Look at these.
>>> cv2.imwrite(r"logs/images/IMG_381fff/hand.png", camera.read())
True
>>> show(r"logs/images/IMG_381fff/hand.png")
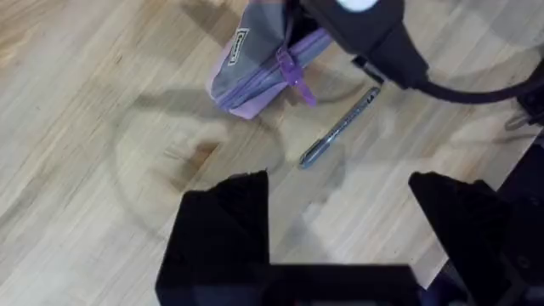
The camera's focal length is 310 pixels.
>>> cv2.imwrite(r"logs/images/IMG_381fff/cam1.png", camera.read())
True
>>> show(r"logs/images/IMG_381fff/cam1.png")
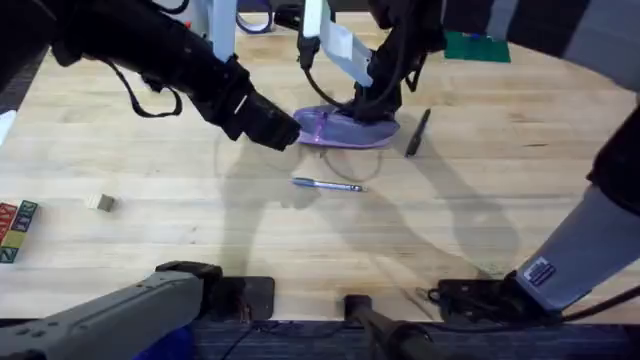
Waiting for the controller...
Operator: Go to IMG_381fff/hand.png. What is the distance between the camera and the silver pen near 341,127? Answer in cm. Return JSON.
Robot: {"value_cm": 39.6}
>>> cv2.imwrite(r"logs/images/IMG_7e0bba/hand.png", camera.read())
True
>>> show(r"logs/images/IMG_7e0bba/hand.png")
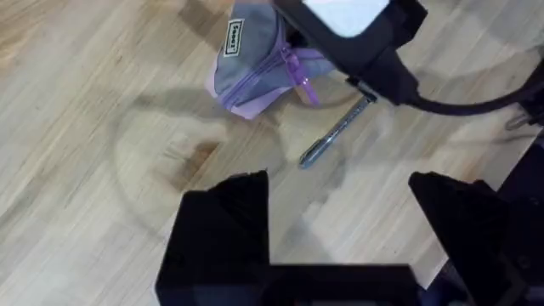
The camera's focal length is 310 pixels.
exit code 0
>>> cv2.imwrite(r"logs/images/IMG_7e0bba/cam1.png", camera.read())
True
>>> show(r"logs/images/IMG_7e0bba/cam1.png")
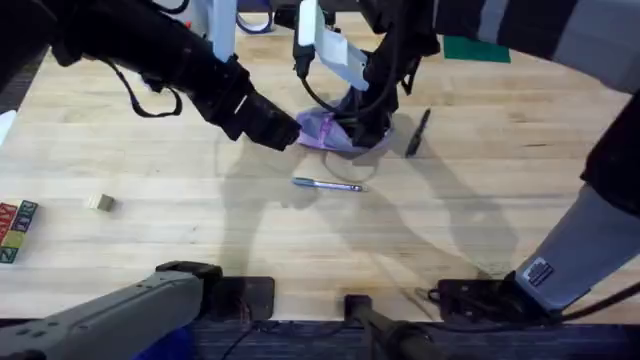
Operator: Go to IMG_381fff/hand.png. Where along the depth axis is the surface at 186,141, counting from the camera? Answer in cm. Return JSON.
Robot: {"value_cm": 37.1}
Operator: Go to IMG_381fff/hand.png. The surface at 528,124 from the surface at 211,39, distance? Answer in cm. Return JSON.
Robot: {"value_cm": 46.5}
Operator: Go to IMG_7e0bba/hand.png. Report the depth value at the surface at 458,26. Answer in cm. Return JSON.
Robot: {"value_cm": 42.3}
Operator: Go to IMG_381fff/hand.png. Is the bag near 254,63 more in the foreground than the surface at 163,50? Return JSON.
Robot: {"value": true}
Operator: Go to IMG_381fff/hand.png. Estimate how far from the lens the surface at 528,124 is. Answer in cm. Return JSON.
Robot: {"value_cm": 45.3}
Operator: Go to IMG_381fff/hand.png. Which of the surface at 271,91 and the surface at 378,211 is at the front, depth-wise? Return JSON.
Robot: {"value": "surface at 271,91"}
